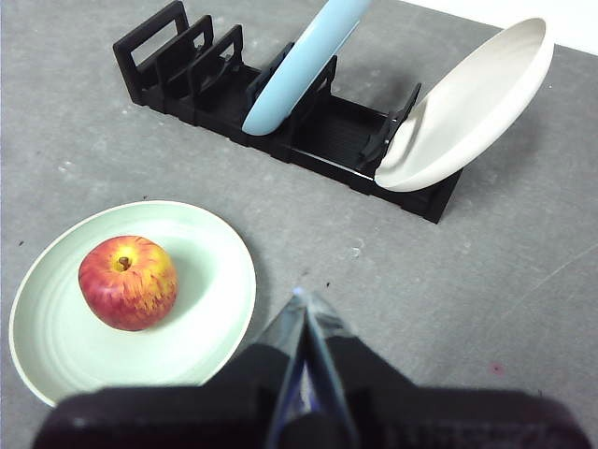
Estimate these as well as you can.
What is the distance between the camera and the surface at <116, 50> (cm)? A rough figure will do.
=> 47 cm, roughly.
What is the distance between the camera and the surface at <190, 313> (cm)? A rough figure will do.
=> 37 cm, roughly.
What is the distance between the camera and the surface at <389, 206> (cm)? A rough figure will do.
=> 46 cm, roughly.
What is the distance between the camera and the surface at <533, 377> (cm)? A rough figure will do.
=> 35 cm, roughly.
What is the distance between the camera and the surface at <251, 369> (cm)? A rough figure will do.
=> 8 cm, roughly.
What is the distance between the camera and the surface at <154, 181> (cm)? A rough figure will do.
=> 46 cm, roughly.
